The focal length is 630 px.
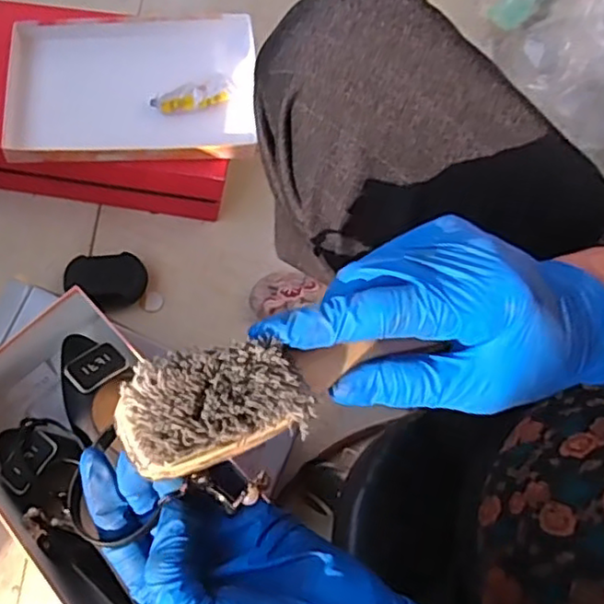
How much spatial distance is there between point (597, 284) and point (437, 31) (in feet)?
0.536

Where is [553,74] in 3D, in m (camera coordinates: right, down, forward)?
(0.280, -0.270, 0.843)

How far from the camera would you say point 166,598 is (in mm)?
249

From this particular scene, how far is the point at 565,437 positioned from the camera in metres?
0.393

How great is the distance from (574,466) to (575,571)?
5.4 cm

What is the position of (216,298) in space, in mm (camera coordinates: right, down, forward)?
(-110, -4, 762)

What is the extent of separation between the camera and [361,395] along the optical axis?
27.3 centimetres

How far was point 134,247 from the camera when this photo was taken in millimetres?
772

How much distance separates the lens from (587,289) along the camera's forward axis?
32.4 centimetres

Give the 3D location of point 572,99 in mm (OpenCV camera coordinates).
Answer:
(294, -234, 828)

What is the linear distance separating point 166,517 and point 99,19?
667 mm

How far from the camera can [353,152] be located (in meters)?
0.390

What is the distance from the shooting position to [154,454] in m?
0.219

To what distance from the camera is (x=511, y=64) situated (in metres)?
0.882

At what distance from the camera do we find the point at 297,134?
39.9 cm
